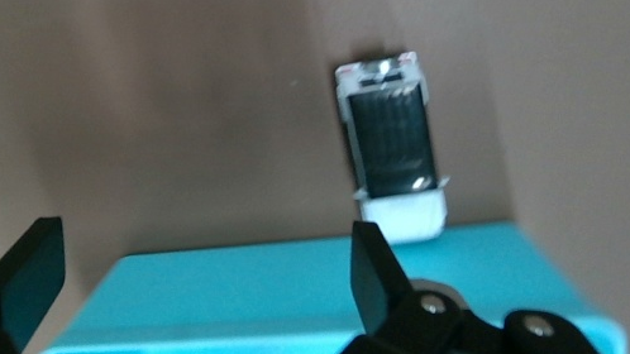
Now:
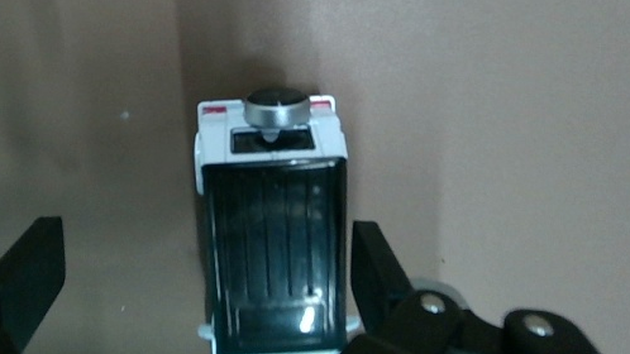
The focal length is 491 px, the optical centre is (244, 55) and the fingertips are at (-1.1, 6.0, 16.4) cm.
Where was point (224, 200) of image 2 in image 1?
[358, 112]
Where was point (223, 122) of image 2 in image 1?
[353, 75]
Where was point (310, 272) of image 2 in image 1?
[412, 148]
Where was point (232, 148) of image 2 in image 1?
[359, 86]
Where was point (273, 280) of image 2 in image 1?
[390, 153]
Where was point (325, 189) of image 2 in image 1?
[414, 99]
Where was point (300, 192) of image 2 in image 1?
[400, 103]
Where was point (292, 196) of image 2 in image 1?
[396, 106]
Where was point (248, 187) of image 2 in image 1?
[370, 104]
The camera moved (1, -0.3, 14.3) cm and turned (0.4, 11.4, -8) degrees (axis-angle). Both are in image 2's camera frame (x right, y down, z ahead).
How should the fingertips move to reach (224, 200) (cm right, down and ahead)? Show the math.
Match in image 1: (358, 112)
Lens distortion: small
Without the rotation = (358, 112) rotated by (-0.4, -11.4, 8) degrees = (250, 122)
Parallax in y = 122 - 200 = -78 px
Pixels from centre = 122 - 55 = 67 px
Depth = (focal length * move down - pixels from centre * move ahead) / parallax = (491 * (-0.3) - 67 * 14.3) / (-78) = (-147.3 - 958.1) / (-78) = -1105.4 / (-78) = 14.2 cm
Right of the camera = (x - centre x) * depth / focal length = (224 - 244) * 14.2 / 491 = -0.6 cm
Down from the camera = (y - centre y) * depth / focal length = (200 - 55) * 14.2 / 491 = 4.2 cm
Offset = (right, down, depth) - fingertips = (-0.6, 4.2, 14.2) - (-1.1, 6.0, 16.4) = (0.5, -1.8, -2.2) cm
Would the fingertips close on that exact spot? no
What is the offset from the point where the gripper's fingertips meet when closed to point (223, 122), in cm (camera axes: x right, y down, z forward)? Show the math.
Match in image 1: (353, 75)
Lens distortion: small
Without the rotation = (353, 75) rotated by (-0.4, -11.4, 8) degrees = (250, 86)
Parallax in y = 86 - 122 = -36 px
Pixels from centre = 86 - 55 = 31 px
Depth = (focal length * move down - pixels from centre * move ahead) / parallax = (491 * (-0.3) - 31 * 14.3) / (-36) = (-147.3 - 443.3) / (-36) = -590.6 / (-36) = 16.4 cm
Right of the camera = (x - centre x) * depth / focal length = (223 - 244) * 16.4 / 491 = -0.7 cm
Down from the camera = (y - centre y) * depth / focal length = (122 - 55) * 16.4 / 491 = 2.2 cm
Offset = (right, down, depth) - fingertips = (-0.7, 2.2, 16.4) - (-1.1, 6.0, 16.4) = (0.4, -3.8, 0.0) cm
Would the fingertips close on that exact spot? no
